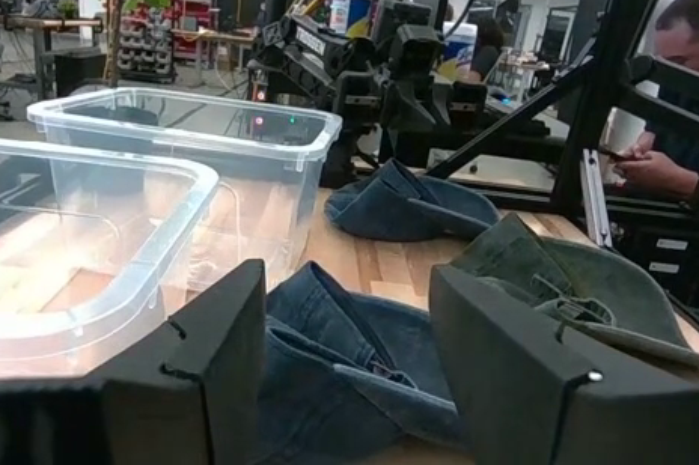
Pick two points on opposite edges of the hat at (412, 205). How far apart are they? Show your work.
Physical size ≈ 7.6 cm
Edge pixels: (412, 173), (412, 240)
Size in pixels = 240 − 173 = 67 px
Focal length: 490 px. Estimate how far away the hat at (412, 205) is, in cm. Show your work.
Depth = focal length × physical size / size in pixels = 490 × 7.6 / 67 = 55.6 cm
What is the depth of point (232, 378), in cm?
7.4
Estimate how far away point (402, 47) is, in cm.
50.8
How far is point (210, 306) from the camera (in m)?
0.080
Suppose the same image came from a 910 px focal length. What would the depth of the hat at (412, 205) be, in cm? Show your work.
Depth = focal length × physical size / size in pixels = 910 × 7.6 / 67 = 103.2 cm
